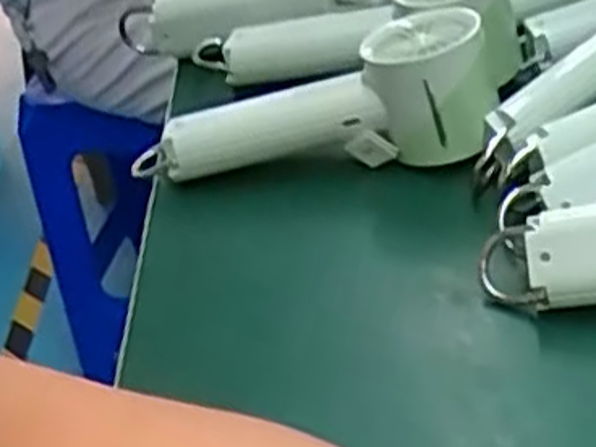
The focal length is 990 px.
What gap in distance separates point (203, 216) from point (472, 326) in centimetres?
17.3

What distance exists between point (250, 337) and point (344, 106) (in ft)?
0.424

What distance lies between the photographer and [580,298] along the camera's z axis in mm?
398

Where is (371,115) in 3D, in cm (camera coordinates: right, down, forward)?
(3.8, -5.5, 51.0)

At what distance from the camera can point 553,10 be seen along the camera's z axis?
566 mm

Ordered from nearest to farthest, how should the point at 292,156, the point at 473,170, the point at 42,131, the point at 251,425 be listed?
the point at 251,425 < the point at 473,170 < the point at 292,156 < the point at 42,131

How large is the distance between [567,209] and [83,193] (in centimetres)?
103.4

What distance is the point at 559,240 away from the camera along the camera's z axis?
0.394 meters

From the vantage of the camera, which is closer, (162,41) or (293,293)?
(293,293)

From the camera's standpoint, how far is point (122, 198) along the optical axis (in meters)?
1.296

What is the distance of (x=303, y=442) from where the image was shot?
0.288m

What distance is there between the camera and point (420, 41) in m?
0.503

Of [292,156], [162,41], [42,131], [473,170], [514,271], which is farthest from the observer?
[42,131]

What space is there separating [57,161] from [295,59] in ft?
2.643

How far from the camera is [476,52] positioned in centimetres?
50.0

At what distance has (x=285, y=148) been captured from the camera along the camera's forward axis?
0.551 meters

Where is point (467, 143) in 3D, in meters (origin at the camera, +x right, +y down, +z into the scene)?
(0.086, -0.041, 0.503)

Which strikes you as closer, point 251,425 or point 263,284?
point 251,425

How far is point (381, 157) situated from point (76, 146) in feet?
2.834

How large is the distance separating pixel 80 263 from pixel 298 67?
84.4 cm

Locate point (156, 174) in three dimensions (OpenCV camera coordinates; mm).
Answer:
(-73, -26, 546)

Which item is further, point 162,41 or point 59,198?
point 59,198

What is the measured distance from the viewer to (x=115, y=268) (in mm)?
1324
